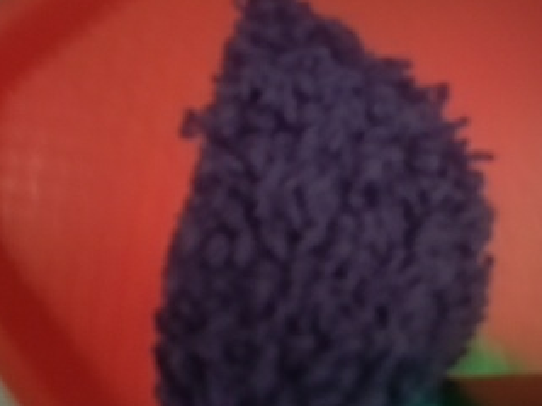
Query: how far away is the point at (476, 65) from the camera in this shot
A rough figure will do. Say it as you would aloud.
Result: Sixteen centimetres
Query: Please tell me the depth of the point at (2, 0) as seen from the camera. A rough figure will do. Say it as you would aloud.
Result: Sixteen centimetres
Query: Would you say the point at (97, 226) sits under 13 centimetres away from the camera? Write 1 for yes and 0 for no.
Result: 0
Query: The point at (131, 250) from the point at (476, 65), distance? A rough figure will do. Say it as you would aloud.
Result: Eleven centimetres
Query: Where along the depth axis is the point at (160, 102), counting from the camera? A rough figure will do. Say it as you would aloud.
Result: Seventeen centimetres
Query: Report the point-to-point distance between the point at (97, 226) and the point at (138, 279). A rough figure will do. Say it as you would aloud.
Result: Two centimetres
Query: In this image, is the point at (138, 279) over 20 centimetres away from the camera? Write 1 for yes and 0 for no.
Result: 0
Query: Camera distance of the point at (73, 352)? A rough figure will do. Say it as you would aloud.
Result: Seventeen centimetres
